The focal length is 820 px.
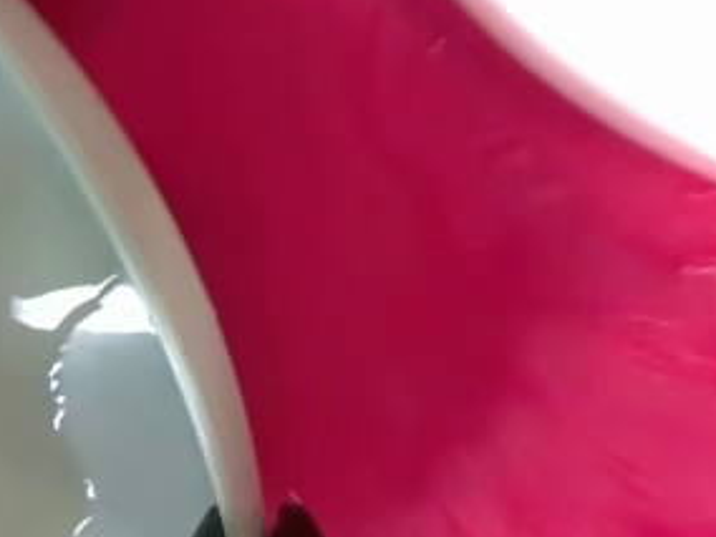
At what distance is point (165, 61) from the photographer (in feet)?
0.43

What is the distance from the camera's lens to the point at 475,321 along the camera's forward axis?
13.1 centimetres

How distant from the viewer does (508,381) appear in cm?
13.2

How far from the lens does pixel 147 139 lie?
134 mm

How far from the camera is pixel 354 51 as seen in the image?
0.12 m

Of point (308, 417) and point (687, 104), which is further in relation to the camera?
point (308, 417)

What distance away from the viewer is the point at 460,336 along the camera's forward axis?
5.19 inches

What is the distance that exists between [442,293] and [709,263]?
38mm

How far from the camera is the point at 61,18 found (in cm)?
13.2

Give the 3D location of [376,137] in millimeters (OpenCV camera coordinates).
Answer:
(3, -20, 127)

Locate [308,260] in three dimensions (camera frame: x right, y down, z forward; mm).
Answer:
(-8, -1, 134)

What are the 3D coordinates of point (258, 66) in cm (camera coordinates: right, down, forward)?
(-1.6, -3.2, 12.7)

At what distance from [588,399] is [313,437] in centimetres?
4.5

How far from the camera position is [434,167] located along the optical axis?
0.13m

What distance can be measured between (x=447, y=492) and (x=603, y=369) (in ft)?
0.11

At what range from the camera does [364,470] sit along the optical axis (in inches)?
5.56

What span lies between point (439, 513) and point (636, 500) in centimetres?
3.0

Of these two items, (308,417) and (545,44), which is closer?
(545,44)
